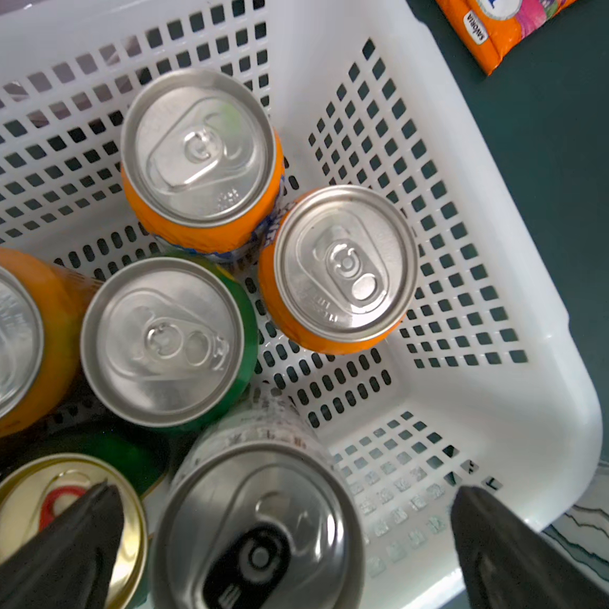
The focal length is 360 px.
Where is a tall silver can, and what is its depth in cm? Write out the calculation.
Position in the image: (259, 537)
Edges: (165, 510), (354, 510)
Apparent size = 354 - 165 = 189 px
Physical size ≈ 5.0 cm
Distance = focal length * physical size / apparent size = 360 * 5.0 / 189 = 9.5 cm
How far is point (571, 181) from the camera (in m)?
0.28
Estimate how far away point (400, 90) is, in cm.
16.3
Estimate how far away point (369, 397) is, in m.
0.24
